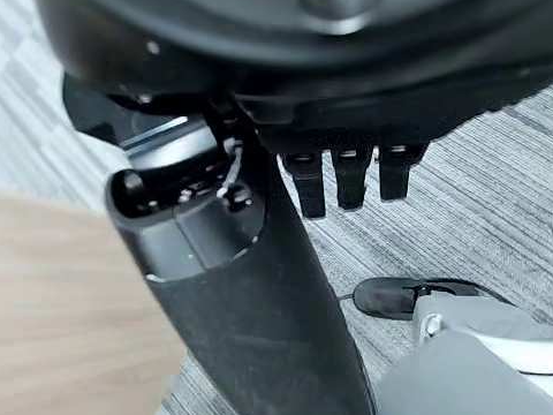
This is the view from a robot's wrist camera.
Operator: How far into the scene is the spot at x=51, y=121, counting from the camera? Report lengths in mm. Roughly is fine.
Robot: Roughly 1015 mm from the viewpoint.
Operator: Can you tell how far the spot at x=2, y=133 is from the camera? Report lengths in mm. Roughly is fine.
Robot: The camera is 1111 mm from the spot at x=2, y=133.
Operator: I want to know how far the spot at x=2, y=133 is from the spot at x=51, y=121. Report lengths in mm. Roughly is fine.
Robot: The distance is about 217 mm.
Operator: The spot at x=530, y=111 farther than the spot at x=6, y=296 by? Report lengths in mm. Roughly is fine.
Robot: That's about 199 mm.
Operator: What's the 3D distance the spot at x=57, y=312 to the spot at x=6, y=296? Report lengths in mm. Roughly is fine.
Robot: About 54 mm apart.
